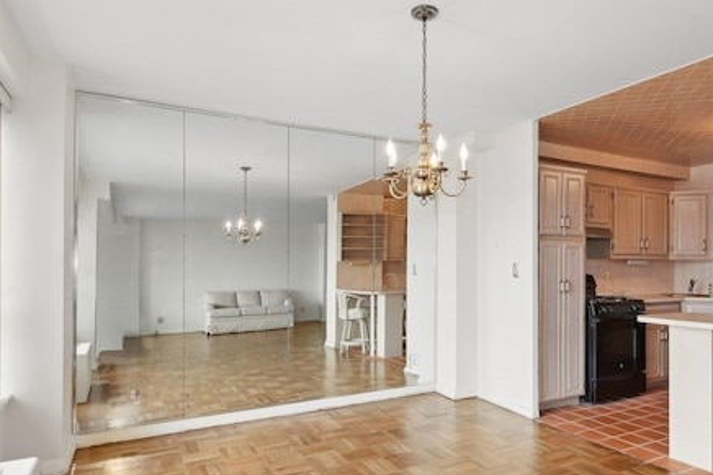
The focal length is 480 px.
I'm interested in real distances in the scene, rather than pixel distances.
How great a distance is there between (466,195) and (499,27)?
2369 mm

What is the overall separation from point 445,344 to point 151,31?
357cm

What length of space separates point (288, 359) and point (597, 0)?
391cm

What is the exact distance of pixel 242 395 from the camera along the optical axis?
4.45m

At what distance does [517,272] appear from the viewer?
428cm

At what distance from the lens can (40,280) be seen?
324 centimetres

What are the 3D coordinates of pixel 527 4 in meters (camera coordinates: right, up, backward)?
(0.84, 1.14, -2.38)

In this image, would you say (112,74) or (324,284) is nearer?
(112,74)

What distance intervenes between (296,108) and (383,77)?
38.1 inches

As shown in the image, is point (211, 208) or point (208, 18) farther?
point (211, 208)

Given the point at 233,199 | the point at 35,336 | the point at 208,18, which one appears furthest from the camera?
the point at 233,199

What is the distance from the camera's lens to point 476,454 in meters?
3.23

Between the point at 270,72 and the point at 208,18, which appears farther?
the point at 270,72

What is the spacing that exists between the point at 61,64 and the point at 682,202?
6.09 meters

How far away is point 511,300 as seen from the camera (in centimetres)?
435

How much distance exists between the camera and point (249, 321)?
454 centimetres

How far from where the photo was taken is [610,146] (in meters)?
4.90

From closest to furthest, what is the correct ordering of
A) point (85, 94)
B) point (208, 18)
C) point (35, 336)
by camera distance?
1. point (208, 18)
2. point (35, 336)
3. point (85, 94)

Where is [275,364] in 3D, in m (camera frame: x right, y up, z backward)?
(-0.79, -1.27, -4.83)

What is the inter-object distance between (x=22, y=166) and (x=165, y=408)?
205 cm

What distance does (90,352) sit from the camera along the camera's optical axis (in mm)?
3801

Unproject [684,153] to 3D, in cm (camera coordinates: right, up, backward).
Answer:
(360, 92, -505)

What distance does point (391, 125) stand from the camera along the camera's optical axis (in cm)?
452
